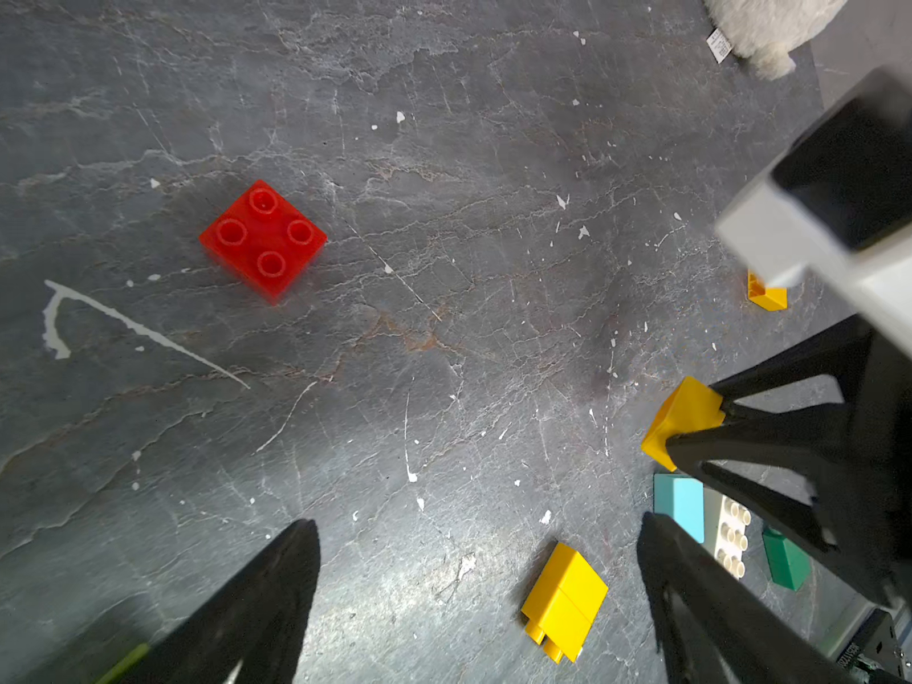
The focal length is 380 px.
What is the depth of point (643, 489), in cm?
25.4
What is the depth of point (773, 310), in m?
0.374
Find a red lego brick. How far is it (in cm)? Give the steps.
Location: (263, 238)
Edge pixels: (235, 272), (292, 205)
Size in pixels = √((292 - 235)² + (272 - 205)²) = 88 px
Real size ≈ 3.2 cm
Depth = focal length × real size / size in pixels = 380 × 3.2 / 88 = 13.8 cm
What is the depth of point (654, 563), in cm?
9.0
